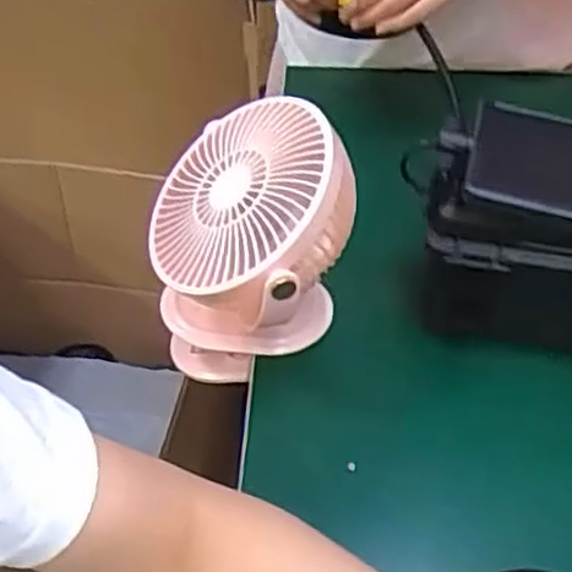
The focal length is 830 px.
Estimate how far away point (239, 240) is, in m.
0.529
